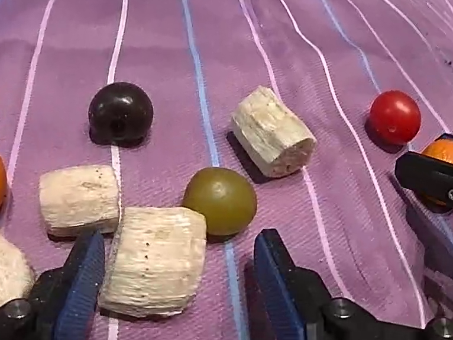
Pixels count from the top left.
Query: Ranked by vertical place in the image, with rank 1 nearest the top edge, which of the beige chunk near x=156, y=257 or the red tomato near x=392, y=116 has the lower-numbered rank?
Result: the red tomato
Query: Reading the image line by line, starting at the top like a page of text, which of the beige chunk or the red tomato near x=392, y=116 comes earlier?
Result: the red tomato
Query: When the wrist drifts left in the image from above the red tomato near x=392, y=116, is it going toward or away from the beige chunk?
Result: toward
Query: Which would a tape measure from the camera show a smaller reading for, the beige chunk or the red tomato near x=392, y=116?
Result: the beige chunk
